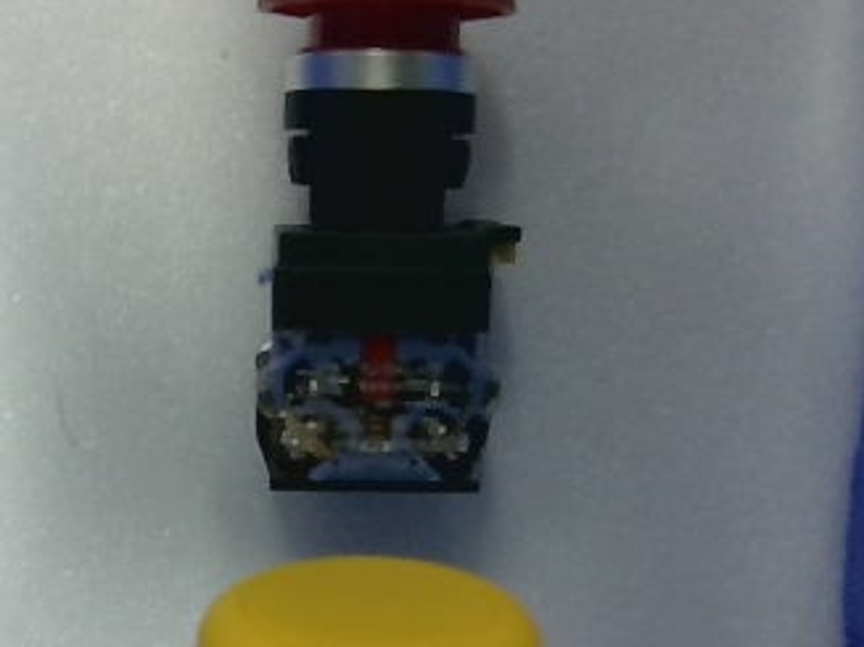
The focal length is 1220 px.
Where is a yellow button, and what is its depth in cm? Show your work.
Pixel: (350, 640)
Opposite edges: (199, 639), (540, 639)
Size in the image = 540 - 199 = 341 px
Real size: about 4.3 cm
Distance from the camera = focal length * real size / size in the image = 1220 * 4.3 / 341 = 15.4 cm
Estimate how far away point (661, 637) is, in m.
0.225
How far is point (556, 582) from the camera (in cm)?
22.4
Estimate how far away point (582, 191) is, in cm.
21.6
